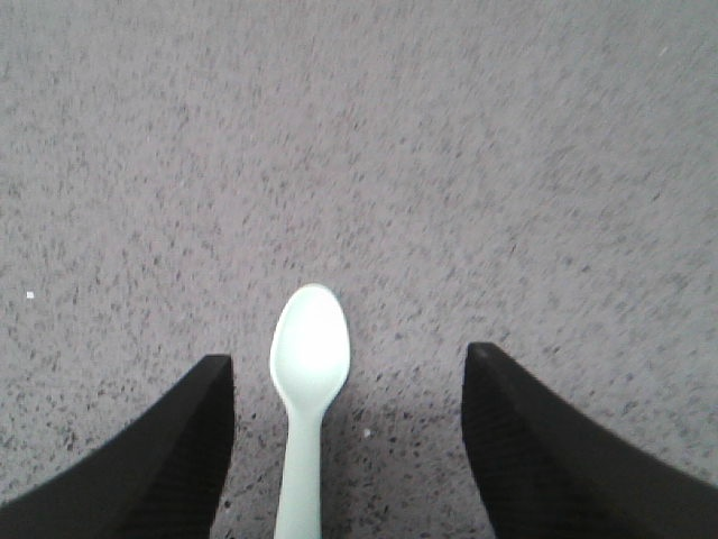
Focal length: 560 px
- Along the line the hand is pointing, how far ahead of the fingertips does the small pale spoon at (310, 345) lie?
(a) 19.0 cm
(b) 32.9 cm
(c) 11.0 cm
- c
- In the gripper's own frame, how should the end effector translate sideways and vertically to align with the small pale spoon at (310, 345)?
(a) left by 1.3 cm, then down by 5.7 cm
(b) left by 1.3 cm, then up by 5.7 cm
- a
